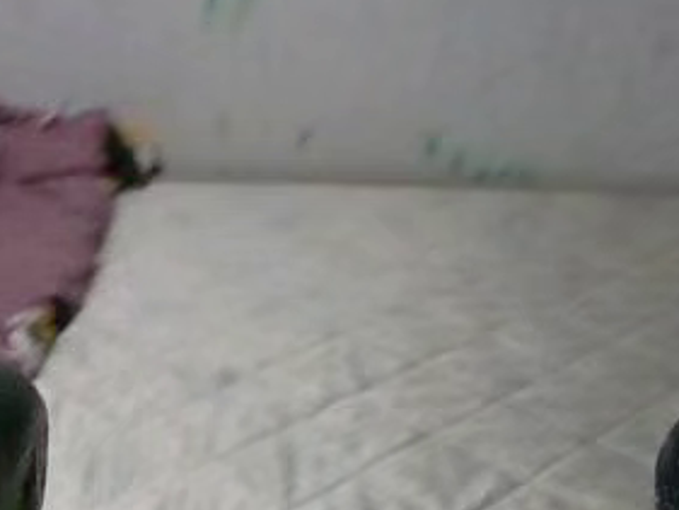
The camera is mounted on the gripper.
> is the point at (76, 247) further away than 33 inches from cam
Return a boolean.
True
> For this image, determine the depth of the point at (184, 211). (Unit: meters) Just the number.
1.299
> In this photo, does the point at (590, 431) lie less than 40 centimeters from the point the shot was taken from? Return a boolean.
False
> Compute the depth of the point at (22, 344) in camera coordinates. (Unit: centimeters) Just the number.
91.4
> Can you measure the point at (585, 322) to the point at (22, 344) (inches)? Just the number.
22.6
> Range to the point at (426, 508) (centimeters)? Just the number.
73.8
